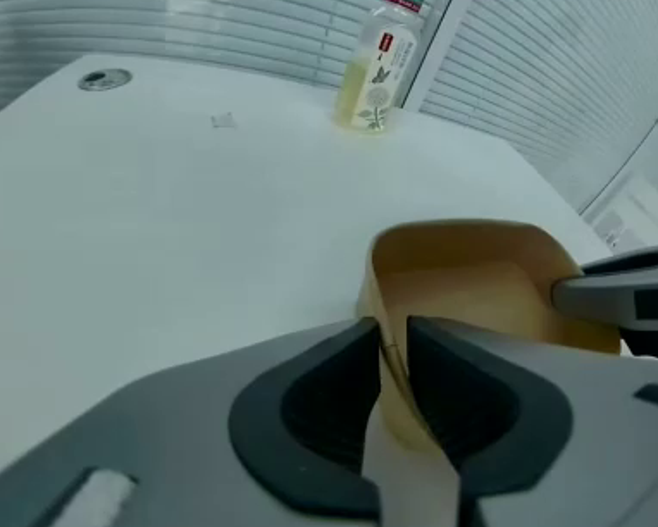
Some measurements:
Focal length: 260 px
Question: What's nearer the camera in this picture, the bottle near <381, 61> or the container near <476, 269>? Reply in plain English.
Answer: Of the bottle near <381, 61> and the container near <476, 269>, the camera is closer to the container.

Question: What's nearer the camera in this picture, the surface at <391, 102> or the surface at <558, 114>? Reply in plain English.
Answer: Of the surface at <391, 102> and the surface at <558, 114>, the camera is closer to the surface at <391, 102>.

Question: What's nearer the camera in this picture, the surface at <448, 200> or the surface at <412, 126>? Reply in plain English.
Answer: Of the surface at <448, 200> and the surface at <412, 126>, the camera is closer to the surface at <448, 200>.

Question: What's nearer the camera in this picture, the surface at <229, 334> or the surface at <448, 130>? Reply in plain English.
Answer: Of the surface at <229, 334> and the surface at <448, 130>, the camera is closer to the surface at <229, 334>.

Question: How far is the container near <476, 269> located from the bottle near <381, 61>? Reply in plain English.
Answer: A string stretched from the container near <476, 269> to the bottle near <381, 61> would measure 21.3 centimetres.

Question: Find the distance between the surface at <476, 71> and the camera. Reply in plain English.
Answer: Looking through the camera, the surface at <476, 71> is about 33.1 centimetres away.

